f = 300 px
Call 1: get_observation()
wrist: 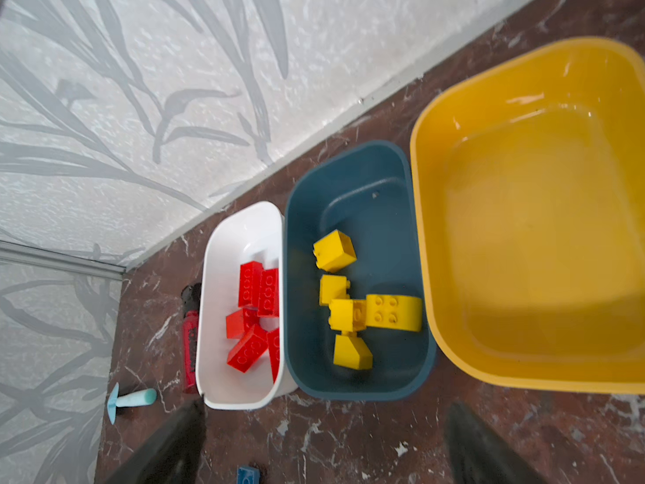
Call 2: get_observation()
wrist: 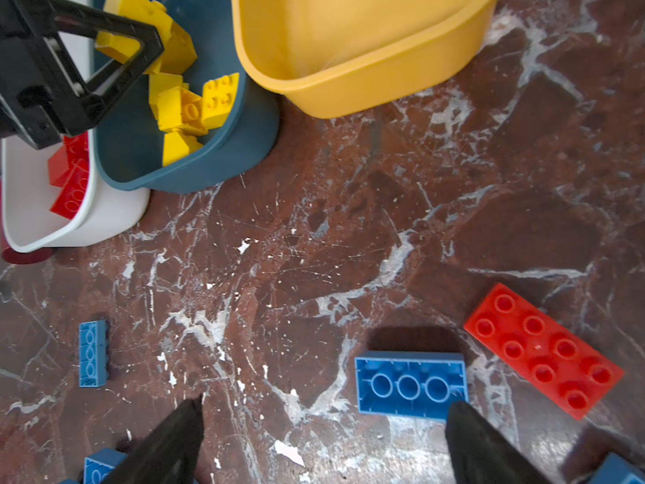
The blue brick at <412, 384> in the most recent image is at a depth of 7.1 inches.
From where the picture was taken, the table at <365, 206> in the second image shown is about 8.7 inches away.
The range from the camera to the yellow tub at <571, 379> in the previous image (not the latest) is 7.5 inches.
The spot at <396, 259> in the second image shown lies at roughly 8.2 inches from the camera.
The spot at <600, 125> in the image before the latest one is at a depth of 10.3 inches.
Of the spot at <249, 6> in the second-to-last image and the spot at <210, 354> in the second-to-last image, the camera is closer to the spot at <249, 6> in the second-to-last image.
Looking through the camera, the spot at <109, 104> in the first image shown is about 16.7 inches away.
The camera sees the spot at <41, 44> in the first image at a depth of 13.6 inches.
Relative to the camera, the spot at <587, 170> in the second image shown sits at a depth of 6.7 inches.
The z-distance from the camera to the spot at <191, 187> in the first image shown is 23.6 inches.
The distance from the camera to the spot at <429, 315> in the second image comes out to 7.7 inches.
